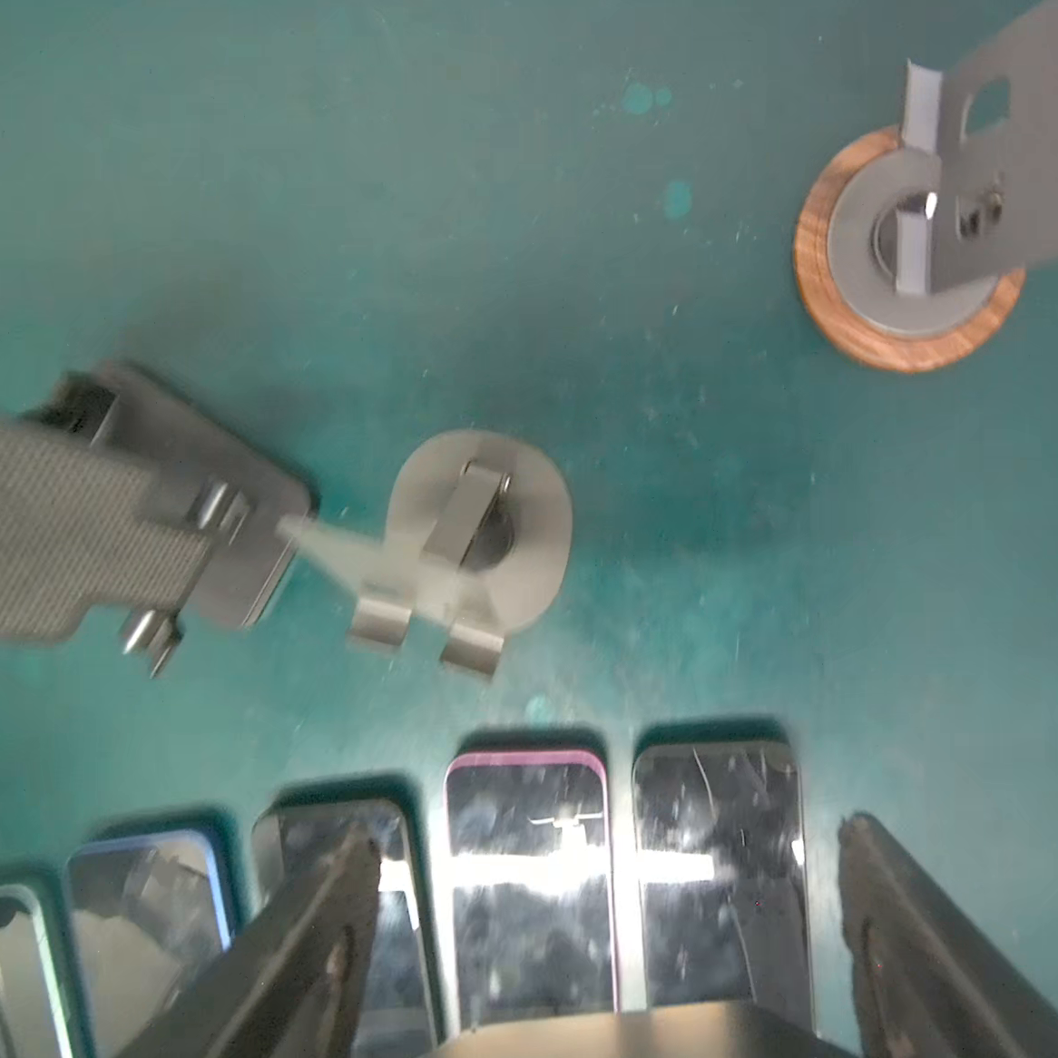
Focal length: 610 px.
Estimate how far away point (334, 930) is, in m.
0.07
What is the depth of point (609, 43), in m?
0.27
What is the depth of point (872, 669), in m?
0.26
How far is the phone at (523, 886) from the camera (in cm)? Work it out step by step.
Physical span ≈ 7.0 cm
Edge pixels: (453, 891), (609, 881)
Span in the image = √((609 - 453)² + (891 - 881)²) = 156 px
Distance from the camera = focal length × physical span / span in the image = 610 × 7.0 / 156 = 27.4 cm
